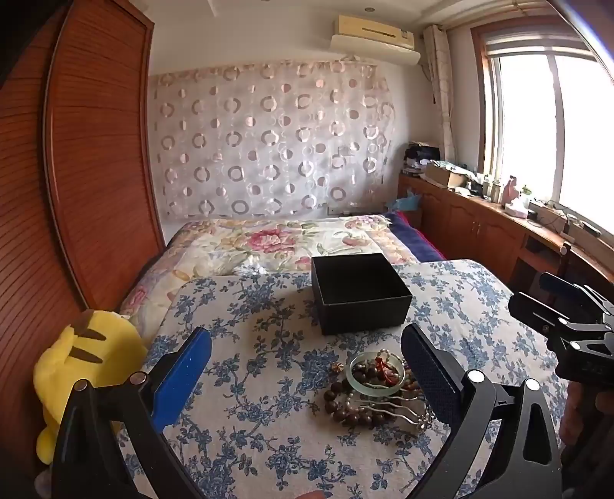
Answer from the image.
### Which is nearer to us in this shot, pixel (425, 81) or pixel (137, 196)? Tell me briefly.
Pretty sure it's pixel (137, 196).

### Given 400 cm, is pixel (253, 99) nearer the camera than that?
yes

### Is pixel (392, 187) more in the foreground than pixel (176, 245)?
no

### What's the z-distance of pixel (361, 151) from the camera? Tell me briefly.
Looks like 203 cm.

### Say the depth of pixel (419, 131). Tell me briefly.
200 cm.

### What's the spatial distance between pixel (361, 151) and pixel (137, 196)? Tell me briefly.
approx 190 cm

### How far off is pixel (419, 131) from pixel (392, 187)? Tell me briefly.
It comes to 71 cm.

